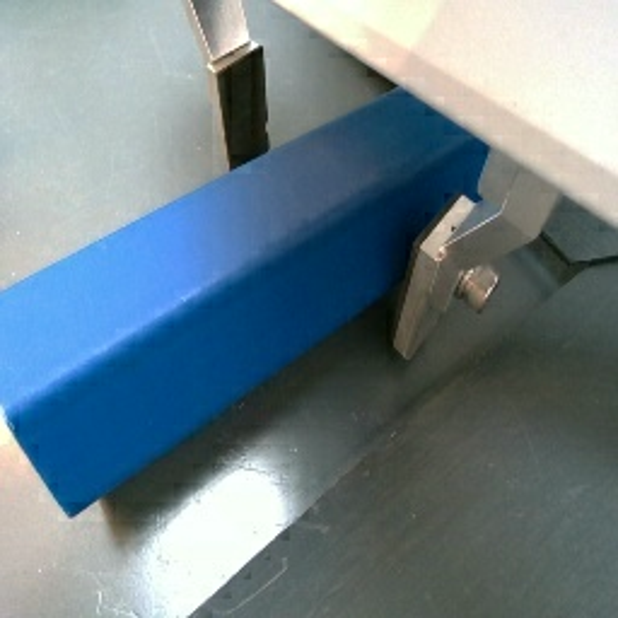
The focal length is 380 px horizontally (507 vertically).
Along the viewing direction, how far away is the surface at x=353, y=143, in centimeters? 12.9
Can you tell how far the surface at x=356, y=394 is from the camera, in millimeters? 131
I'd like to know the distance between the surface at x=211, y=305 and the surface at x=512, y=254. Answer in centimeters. 12.7
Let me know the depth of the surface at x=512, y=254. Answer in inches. 6.2
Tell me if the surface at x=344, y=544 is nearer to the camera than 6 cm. no
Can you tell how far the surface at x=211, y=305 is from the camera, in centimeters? 10.2
